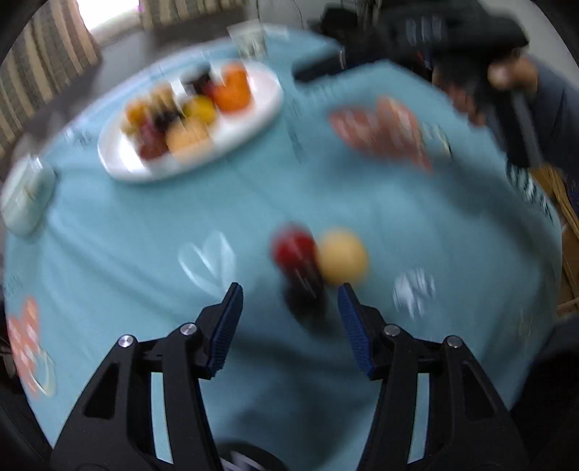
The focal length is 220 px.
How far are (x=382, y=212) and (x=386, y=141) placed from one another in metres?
0.102

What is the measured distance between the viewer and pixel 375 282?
0.157 meters

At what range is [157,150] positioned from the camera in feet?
0.614

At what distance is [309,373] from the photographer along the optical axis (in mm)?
126

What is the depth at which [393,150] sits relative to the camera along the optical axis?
0.221 m

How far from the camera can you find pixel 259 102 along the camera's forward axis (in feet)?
0.798

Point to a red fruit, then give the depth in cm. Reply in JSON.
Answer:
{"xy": [293, 246], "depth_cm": 14.6}

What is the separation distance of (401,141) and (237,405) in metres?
0.306

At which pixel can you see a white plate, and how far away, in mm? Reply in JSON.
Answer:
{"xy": [119, 159], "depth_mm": 197}

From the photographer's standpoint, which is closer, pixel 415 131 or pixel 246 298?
pixel 246 298

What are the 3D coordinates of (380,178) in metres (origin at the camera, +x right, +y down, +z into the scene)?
(0.089, -0.051, 0.201)

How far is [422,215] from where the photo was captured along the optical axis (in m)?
0.185

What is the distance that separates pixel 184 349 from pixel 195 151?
0.160m

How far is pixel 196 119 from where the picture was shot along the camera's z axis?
0.193m

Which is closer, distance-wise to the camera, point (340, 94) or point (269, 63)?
point (340, 94)

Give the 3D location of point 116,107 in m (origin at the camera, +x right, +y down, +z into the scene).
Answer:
(-0.335, -0.237, 0.283)

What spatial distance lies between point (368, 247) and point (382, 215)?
0.114ft

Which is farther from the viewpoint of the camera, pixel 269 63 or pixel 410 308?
pixel 269 63

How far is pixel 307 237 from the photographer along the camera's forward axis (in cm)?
14.9

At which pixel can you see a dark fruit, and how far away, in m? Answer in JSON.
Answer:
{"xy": [306, 301], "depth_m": 0.132}

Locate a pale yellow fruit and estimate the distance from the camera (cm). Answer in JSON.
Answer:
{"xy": [342, 255], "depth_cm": 13.7}
